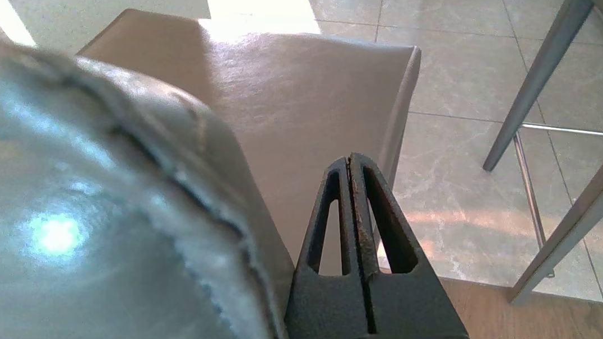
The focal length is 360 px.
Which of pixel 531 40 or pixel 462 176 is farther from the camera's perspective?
pixel 531 40

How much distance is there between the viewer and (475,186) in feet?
3.51

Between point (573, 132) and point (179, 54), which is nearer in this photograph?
point (179, 54)

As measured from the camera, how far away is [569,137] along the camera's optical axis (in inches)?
47.12

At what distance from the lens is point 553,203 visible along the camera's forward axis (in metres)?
1.01

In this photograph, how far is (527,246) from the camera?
0.92 meters

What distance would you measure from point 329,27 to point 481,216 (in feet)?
3.96

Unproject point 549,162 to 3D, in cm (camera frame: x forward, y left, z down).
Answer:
(111.8, -80.3, -2.2)

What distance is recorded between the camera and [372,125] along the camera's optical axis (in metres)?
0.32

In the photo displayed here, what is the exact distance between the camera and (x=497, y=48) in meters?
1.60

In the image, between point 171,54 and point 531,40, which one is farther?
point 531,40

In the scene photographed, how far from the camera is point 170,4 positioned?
87.3 cm

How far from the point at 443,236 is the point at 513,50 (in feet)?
3.63

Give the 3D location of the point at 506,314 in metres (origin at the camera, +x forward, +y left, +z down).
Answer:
(0.805, -0.480, 0.339)

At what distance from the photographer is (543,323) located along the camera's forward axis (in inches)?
30.93

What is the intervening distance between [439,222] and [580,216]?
1.327ft

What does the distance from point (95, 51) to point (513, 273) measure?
0.97 metres

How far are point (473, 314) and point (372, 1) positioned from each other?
1701 millimetres

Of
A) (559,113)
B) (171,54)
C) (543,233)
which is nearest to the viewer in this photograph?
(171,54)

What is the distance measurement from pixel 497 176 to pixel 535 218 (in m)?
0.17

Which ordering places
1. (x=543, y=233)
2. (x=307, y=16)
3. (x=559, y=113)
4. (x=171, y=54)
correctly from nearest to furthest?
(x=171, y=54) < (x=543, y=233) < (x=559, y=113) < (x=307, y=16)

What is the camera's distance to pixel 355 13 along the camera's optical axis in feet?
6.17

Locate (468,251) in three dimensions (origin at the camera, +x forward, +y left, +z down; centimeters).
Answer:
(92.0, -44.2, 21.6)
